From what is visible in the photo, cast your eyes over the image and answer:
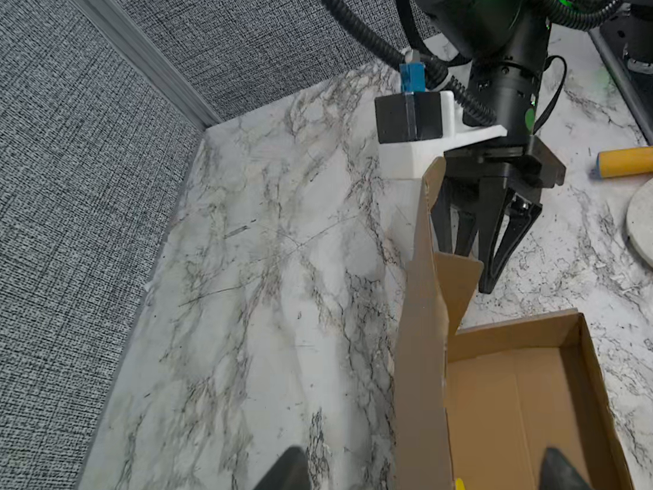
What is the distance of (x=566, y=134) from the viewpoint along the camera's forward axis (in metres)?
0.41

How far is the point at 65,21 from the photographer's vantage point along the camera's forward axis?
0.74 m

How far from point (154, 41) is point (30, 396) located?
584mm

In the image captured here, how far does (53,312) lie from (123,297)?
0.09m

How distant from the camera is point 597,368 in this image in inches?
10.20

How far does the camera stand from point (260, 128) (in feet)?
2.52

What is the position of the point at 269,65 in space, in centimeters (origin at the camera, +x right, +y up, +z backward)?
(-10.1, 33.0, -82.2)

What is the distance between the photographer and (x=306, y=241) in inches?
21.64

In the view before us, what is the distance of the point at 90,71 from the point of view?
2.483 ft

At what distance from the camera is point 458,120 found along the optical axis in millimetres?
260

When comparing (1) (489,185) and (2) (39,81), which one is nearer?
(1) (489,185)

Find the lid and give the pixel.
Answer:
[423,372]

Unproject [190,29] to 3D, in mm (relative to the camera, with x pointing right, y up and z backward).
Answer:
(-234, 367, -795)

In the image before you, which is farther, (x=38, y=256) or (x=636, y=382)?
(x=38, y=256)

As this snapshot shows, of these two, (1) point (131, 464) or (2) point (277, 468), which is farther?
(1) point (131, 464)

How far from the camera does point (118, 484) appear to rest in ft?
1.66

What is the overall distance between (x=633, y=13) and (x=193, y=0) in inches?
27.17
